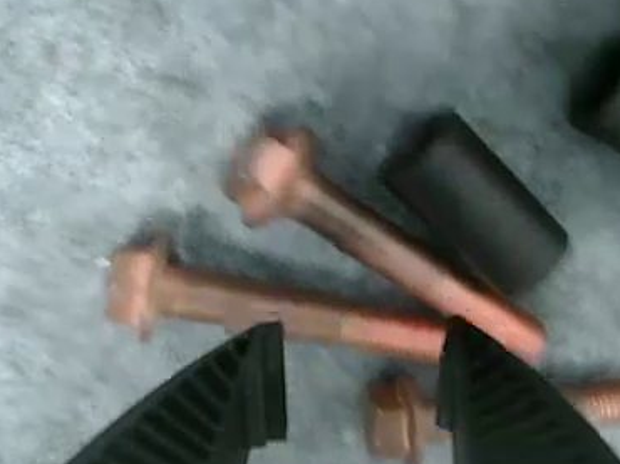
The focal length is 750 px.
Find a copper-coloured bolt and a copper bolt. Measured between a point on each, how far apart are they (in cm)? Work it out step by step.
Copper-coloured bolt: at (273, 183), depth ≈ 12.9 cm
Copper bolt: at (151, 288), depth ≈ 13.6 cm
Difference in the image plane ≈ 2.9 cm
Depth difference = 13.6 - 12.9 = 0.7 cm
Straight-line distance = √(difference in the image plane² + depth difference²) = √(2.9² + 0.7²) = 3.0 cm
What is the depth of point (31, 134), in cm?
14.0
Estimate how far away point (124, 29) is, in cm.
13.4
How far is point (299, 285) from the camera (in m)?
0.155
